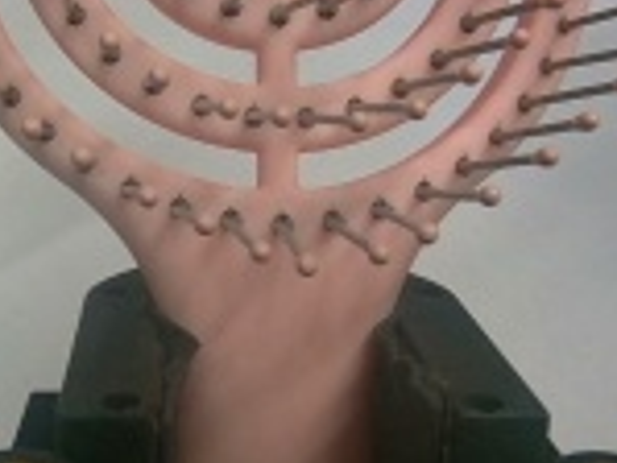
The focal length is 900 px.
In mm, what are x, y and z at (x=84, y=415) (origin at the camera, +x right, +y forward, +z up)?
(-18, 71, -15)

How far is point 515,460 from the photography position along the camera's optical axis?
76mm

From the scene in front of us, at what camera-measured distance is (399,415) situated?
8.5 cm

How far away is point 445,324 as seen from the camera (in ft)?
0.309

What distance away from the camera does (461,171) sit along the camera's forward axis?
8.8 cm

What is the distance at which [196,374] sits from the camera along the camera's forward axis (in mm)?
89

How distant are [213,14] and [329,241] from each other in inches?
0.94

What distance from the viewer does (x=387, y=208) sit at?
0.088m

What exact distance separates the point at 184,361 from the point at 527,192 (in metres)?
0.222

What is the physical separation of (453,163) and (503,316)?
0.553 feet

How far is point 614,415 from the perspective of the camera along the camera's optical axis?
23.0 cm

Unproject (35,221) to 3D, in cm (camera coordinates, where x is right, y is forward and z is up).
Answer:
(-7.8, 24.9, 0.3)

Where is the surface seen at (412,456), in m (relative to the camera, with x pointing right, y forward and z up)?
(0.009, 0.081, -0.020)

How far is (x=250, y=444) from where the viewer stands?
0.089 meters

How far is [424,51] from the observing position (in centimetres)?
8.6
